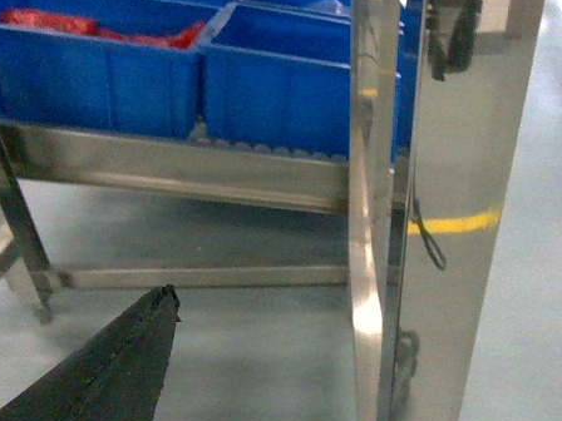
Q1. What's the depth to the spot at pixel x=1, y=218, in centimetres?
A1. Around 83.6 cm.

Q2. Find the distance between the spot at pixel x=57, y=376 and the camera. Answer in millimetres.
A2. Depth: 78 mm.

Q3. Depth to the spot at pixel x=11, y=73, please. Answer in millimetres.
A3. It's 865 mm away.

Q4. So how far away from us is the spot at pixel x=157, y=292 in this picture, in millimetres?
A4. The spot at pixel x=157, y=292 sits about 100 mm away.

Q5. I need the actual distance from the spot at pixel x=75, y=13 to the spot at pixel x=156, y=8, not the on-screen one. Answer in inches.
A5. Roughly 7.0 in.

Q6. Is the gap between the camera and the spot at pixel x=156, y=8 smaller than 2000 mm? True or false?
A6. true

